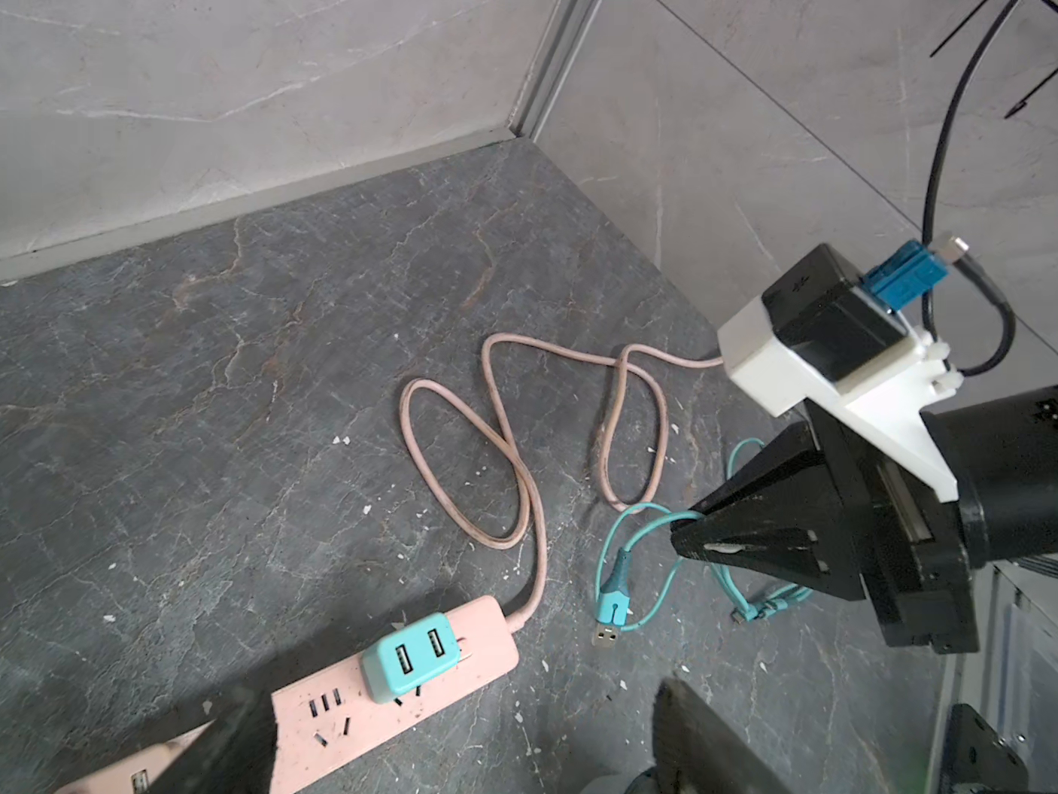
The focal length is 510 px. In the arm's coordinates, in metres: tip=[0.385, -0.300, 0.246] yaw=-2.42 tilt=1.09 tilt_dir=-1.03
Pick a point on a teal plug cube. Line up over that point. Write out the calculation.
Teal plug cube: at (416, 653)
Where the gripper would land: (331, 766)
Error right in the picture: about 0.028 m
Error up in the picture: about 0.043 m
Picture right, in the arm's axes = (cos(yaw), sin(yaw)) = (cos(-2.42), sin(-2.42)) = (-0.751, -0.661)
Picture up, in the arm's axes = (-sin(yaw), cos(yaw)) = (0.661, -0.751)
Move = error right * picture right + error up * picture up = 0.028 * (-0.751, -0.661) + 0.043 * (0.661, -0.751) = (0.007, -0.051) m
Goal = tip + move = (0.385, -0.300) + (0.007, -0.051) = (0.392, -0.351) m
Length of the move = sqrt(0.007^2 + (-0.051)^2) = 0.051 m
Already lined up (within 0.02 m)? 0.051 >= 0.02, so no
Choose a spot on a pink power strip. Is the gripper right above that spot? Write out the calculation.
Pink power strip: at (331, 719)
Where the gripper would land: (331, 766)
Error right in the picture: about -0.003 m
Error up in the picture: about 0.020 m
Picture right, in the arm's axes = (cos(yaw), sin(yaw)) = (cos(-2.42), sin(-2.42)) = (-0.751, -0.661)
Picture up, in the arm's axes = (-sin(yaw), cos(yaw)) = (0.661, -0.751)
Move = error right * picture right + error up * picture up = -0.003 * (-0.751, -0.661) + 0.020 * (0.661, -0.751) = (0.015, -0.013) m
Goal = tip + move = (0.385, -0.300) + (0.015, -0.013) = (0.400, -0.313) m
Length of the move = sqrt(0.015^2 + (-0.013)^2) = 0.01985 m
Lined up (within 0.02 m)? 0.01985 < 0.02, so yes
